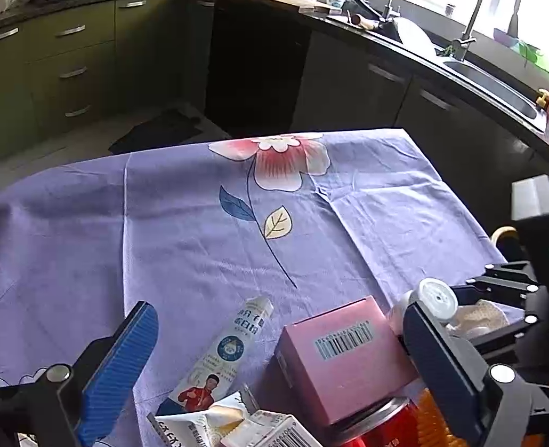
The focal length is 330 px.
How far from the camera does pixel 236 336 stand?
9.31 inches

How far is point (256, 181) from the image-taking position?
1.326 ft

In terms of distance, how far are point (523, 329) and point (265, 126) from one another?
1.347m

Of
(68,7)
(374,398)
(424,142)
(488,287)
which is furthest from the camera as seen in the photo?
(68,7)

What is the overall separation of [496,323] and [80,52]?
1751mm

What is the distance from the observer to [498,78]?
3.307 feet

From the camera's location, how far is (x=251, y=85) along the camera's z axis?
4.406 feet

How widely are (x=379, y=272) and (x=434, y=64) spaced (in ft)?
2.562

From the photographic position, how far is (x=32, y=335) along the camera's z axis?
0.218 m

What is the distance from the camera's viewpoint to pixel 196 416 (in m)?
0.171

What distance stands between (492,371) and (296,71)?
48.02 inches

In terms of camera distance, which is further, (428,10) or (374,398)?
(428,10)

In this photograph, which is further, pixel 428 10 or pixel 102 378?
pixel 428 10

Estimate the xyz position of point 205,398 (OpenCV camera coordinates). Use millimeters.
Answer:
(-50, 124, 207)

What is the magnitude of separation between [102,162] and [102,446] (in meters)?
0.311

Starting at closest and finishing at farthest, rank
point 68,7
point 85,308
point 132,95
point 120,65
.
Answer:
point 85,308 → point 68,7 → point 120,65 → point 132,95

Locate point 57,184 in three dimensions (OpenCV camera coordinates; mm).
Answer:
(-248, -43, 314)

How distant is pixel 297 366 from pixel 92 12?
1.655 m

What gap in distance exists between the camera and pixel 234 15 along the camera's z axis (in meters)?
1.208

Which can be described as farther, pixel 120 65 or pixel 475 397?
pixel 120 65

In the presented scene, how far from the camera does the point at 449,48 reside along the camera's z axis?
98.9 cm

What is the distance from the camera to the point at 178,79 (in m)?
1.722

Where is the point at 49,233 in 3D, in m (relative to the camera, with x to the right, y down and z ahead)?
(-0.237, 0.011, 0.288)
